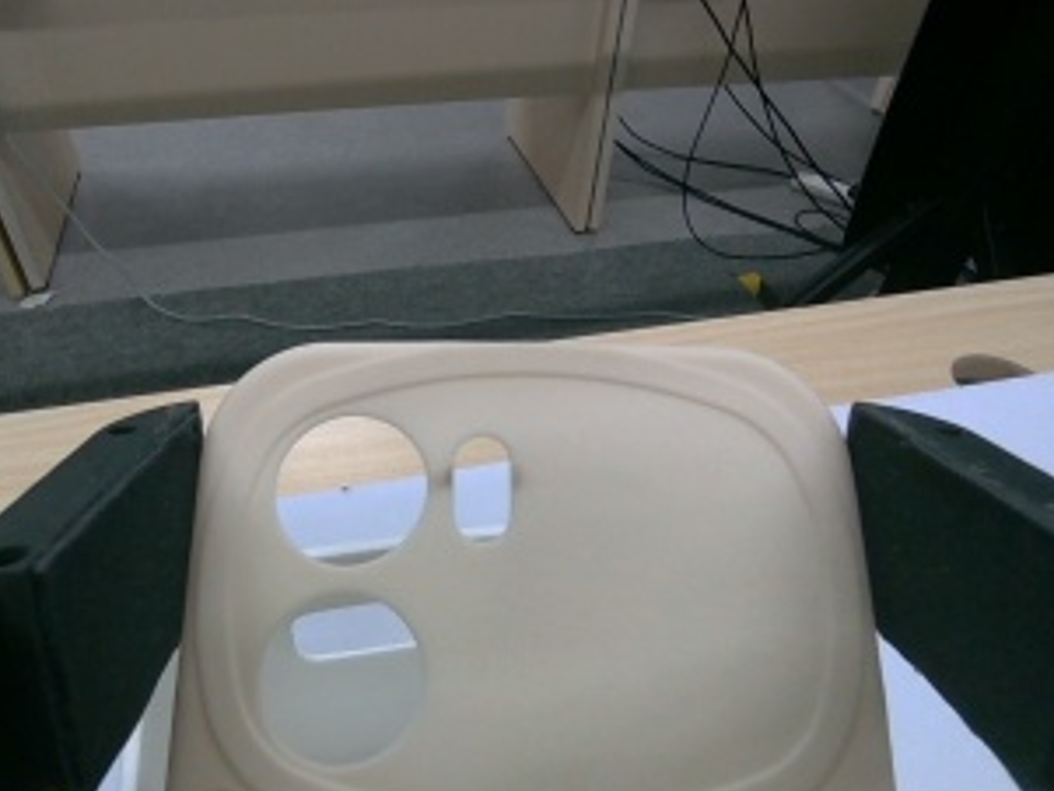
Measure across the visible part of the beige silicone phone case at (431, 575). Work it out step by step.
Actual span ≈ 7.8 cm
Edges: (194, 575), (863, 575)
Span in pixels = 863 - 194 = 669 px
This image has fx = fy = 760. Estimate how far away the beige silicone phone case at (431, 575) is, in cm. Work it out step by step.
Distance = focal length * actual span / span in pixels = 760 * 7.8 / 669 = 8.9 cm
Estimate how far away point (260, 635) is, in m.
0.088
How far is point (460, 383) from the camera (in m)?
0.091
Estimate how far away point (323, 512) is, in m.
0.310
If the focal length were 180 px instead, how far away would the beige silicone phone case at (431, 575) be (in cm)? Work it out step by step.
Distance = focal length * actual span / span in pixels = 180 * 7.8 / 669 = 2.1 cm
